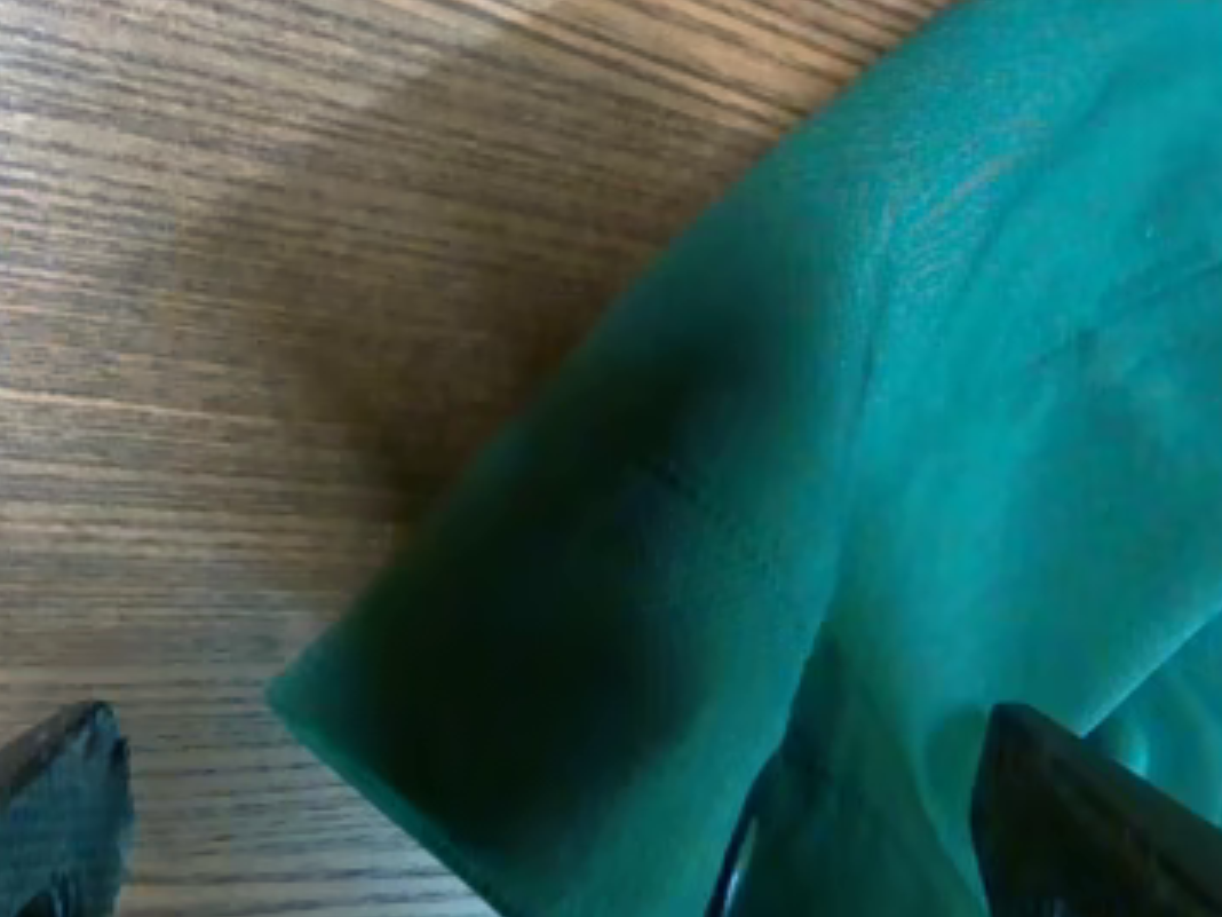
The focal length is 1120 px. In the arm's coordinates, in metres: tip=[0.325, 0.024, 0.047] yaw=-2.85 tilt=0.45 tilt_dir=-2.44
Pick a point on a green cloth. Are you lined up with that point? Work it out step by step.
Green cloth: pixel (1113, 410)
Spot straight below the gripper: (421, 574)
Offset right in the picture ≈ 0.122 m
Offset up in the picture ≈ 0.001 m
Picture right, in the arm's axes = (cos(yaw), sin(yaw)) = (cos(-2.85), sin(-2.85)) = (-0.958, -0.287)
Picture up, in the arm's axes = (-sin(yaw), cos(yaw)) = (0.287, -0.958)
Move = offset right · picture right + offset up · picture up = 0.122 · (-0.958, -0.287) + 0.001 · (0.287, -0.958) = (-0.117, -0.036) m
Target = tip + move = (0.325, 0.024) + (-0.117, -0.036) = (0.208, -0.012) m
Distance to move = √((-0.117)² + (-0.036)²) = 0.122 m
Lined up (within 0.02 m)? 0.122 ≥ 0.02, so no
